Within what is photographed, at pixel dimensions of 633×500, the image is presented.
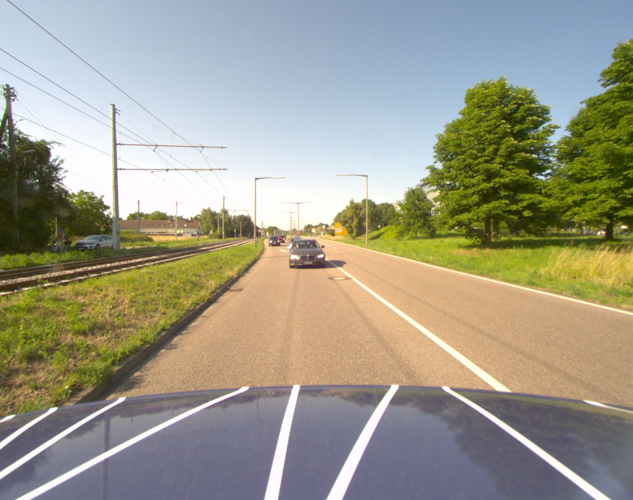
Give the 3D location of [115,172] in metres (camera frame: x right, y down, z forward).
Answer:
(-13.78, -5.29, 18.87)

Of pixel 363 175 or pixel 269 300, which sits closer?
pixel 269 300

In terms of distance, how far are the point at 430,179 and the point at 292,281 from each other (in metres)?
14.4

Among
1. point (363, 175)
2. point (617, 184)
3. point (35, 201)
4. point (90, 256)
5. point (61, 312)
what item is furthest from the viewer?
point (363, 175)

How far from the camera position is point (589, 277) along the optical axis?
9.19 meters

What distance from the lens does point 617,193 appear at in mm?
13005

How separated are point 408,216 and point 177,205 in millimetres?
43223

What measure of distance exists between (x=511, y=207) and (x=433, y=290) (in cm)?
1196

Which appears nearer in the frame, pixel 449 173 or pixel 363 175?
pixel 449 173

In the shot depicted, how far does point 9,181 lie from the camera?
18143 millimetres

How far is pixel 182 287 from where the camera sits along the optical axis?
772 centimetres

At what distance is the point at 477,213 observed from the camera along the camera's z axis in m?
17.4

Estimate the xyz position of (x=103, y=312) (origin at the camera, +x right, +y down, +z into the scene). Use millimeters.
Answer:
(-3634, 1062, 4747)

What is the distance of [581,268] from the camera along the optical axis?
951 cm

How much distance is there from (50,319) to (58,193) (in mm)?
27630

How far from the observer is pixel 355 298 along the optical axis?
26.2 feet

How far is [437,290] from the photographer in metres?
9.00

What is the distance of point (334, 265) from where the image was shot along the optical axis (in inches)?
632

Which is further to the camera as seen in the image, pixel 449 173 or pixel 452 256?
pixel 449 173

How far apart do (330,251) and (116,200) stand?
1819 cm

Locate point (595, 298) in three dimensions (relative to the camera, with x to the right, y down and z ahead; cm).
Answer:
(668, 115, 754)

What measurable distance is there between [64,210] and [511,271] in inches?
1280

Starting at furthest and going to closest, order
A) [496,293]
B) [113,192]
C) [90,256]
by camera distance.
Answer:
[113,192]
[90,256]
[496,293]
